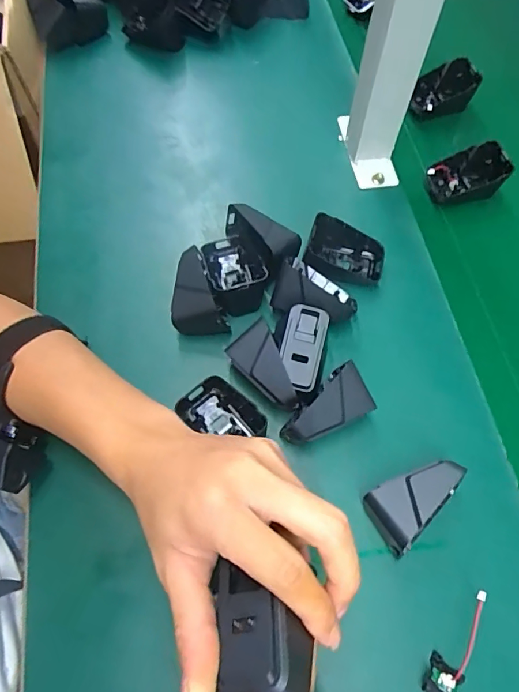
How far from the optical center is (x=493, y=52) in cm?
75.0

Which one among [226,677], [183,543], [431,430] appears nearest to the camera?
[226,677]

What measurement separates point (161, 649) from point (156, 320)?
0.242 metres

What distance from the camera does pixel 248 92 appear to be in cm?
52.3

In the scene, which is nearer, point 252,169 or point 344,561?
point 344,561

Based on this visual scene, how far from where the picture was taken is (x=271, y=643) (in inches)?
7.49

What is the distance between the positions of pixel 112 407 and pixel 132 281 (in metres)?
0.171

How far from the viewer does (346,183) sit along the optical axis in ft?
1.543

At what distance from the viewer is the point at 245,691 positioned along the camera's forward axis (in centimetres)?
18.4

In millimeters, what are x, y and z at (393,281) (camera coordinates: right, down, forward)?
(121, -59, 417)

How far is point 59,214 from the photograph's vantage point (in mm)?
430

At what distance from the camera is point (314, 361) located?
0.351 meters

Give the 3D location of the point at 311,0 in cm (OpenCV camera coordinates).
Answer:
(6.5, -43.1, 57.6)

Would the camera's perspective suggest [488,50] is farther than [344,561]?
Yes

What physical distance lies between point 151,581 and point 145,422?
11.5cm

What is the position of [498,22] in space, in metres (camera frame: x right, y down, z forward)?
(0.381, -0.516, 0.735)

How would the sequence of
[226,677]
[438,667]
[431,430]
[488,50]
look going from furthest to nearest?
[488,50] > [431,430] > [438,667] > [226,677]

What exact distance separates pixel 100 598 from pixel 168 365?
17.2cm

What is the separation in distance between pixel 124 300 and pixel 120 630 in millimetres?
251

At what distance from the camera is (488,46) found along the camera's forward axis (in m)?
0.748

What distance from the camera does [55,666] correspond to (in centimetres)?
27.4

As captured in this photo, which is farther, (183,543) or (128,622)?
(128,622)

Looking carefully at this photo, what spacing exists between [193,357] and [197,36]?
400 millimetres
